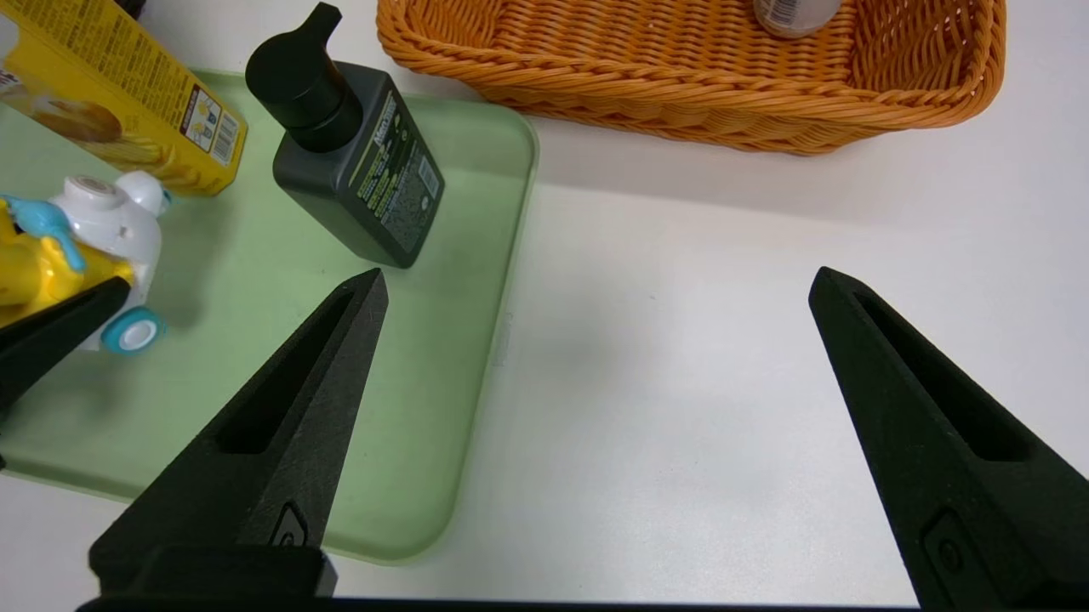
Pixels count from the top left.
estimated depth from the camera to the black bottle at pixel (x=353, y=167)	237 mm
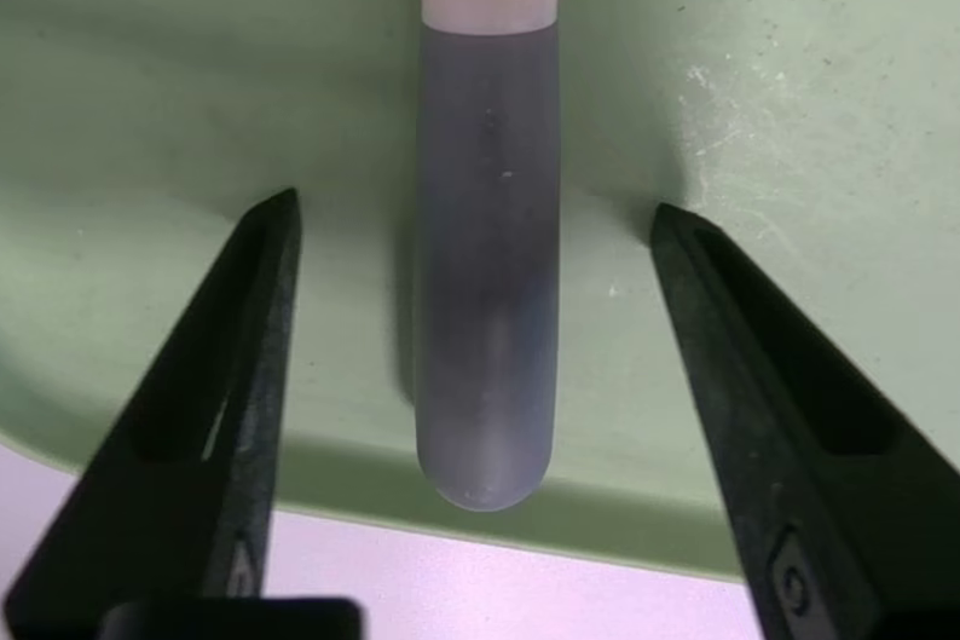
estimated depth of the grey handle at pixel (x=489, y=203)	105 mm
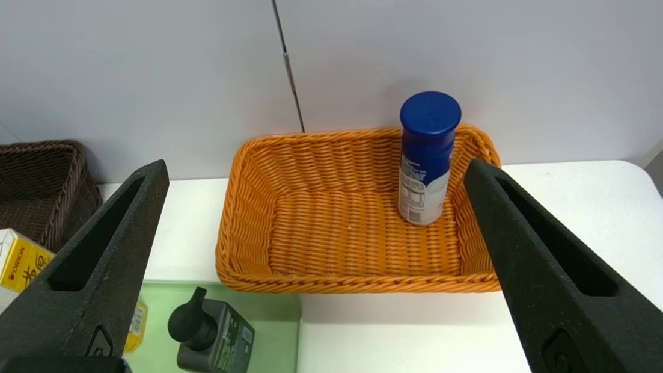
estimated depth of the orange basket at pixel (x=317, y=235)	487 mm
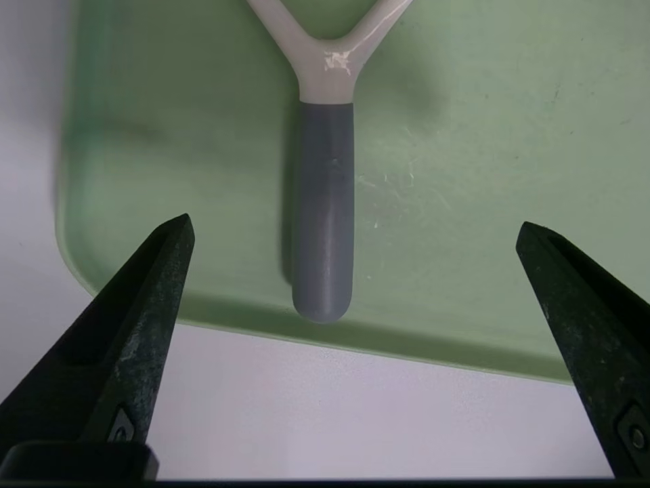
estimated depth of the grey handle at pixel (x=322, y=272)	165 mm
